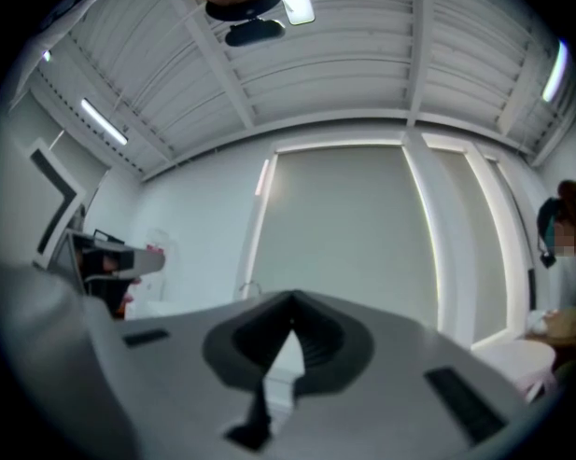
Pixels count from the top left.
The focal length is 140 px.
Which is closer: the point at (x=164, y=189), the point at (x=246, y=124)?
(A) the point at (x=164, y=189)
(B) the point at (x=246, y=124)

B

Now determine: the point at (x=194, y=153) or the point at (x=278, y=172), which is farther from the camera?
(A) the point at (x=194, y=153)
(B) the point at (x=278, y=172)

A

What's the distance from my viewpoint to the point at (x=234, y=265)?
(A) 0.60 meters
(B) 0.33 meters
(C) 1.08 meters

C

